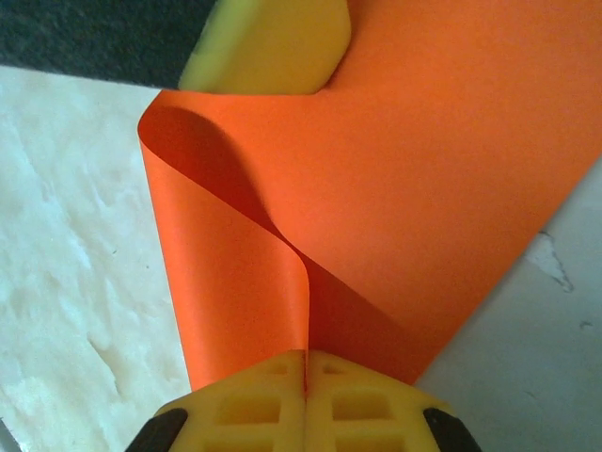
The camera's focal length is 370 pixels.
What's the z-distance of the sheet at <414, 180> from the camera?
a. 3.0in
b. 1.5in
a.
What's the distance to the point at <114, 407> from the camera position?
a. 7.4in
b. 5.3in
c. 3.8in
b.
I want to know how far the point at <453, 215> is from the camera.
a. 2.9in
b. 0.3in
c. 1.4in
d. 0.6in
a.
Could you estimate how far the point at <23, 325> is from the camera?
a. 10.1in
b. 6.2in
b.
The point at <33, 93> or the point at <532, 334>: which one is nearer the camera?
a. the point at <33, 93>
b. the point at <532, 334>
b.
